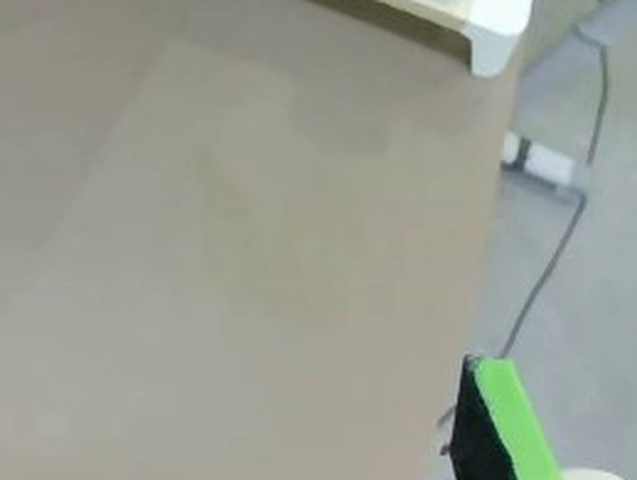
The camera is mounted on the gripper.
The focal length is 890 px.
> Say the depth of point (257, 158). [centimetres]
Somewhere near 55.2 cm.
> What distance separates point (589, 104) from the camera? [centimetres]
Looks like 174.6 cm.
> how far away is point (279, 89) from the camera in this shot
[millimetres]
Close to 566 mm.
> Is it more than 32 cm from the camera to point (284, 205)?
Yes.
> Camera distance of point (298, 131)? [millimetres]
563 mm, roughly.
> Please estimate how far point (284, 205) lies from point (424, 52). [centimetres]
I'd say 15.3 cm.
